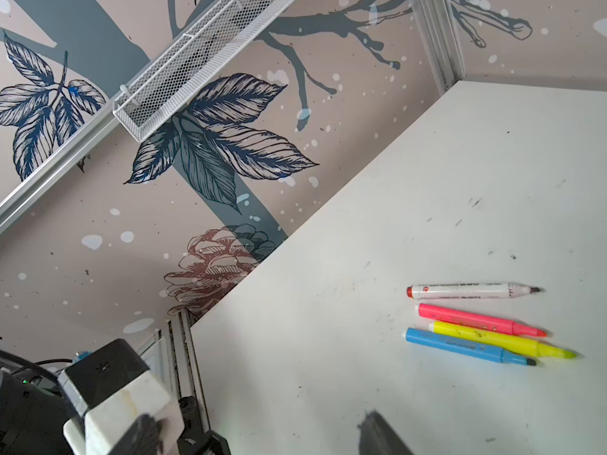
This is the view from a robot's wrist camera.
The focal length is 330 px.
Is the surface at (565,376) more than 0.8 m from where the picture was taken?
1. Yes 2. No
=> 2
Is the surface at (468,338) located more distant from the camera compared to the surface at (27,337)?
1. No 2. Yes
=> 1
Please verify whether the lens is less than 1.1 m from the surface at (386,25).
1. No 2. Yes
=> 2
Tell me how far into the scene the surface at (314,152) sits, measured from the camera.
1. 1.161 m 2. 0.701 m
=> 2
